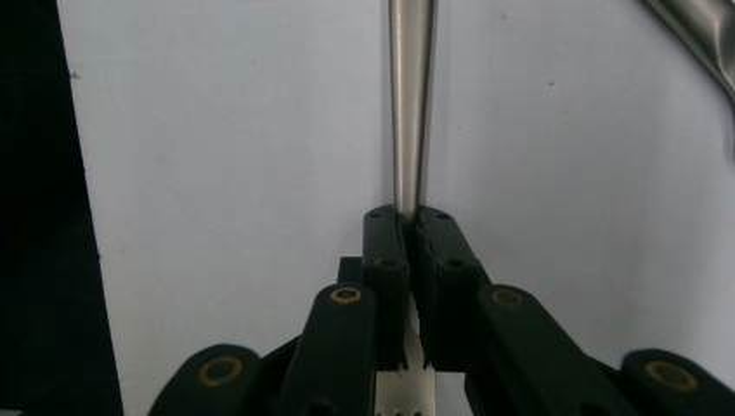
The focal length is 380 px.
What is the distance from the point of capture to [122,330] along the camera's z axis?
11.1 cm

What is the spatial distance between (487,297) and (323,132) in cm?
6.0

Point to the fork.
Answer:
(409, 104)

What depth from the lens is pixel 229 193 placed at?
0.104 metres

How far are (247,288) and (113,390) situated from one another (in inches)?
2.15

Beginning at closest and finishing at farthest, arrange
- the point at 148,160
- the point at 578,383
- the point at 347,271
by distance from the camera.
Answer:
1. the point at 578,383
2. the point at 347,271
3. the point at 148,160

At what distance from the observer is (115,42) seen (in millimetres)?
97

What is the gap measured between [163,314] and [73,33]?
0.079 metres

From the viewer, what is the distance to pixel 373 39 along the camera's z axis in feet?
0.317

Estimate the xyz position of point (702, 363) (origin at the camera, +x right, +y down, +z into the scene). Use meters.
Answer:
(0.102, 0.047, 0.114)

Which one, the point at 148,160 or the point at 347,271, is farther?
the point at 148,160

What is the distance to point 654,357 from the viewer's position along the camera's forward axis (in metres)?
0.054

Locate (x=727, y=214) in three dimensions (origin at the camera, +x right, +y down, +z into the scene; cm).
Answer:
(10.1, 0.2, 10.5)

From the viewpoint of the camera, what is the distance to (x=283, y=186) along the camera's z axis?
0.339 feet

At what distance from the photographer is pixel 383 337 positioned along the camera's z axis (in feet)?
0.237

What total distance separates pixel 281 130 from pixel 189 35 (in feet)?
0.110

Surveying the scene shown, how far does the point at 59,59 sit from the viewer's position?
9.8 centimetres

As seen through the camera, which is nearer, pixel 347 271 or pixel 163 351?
pixel 347 271
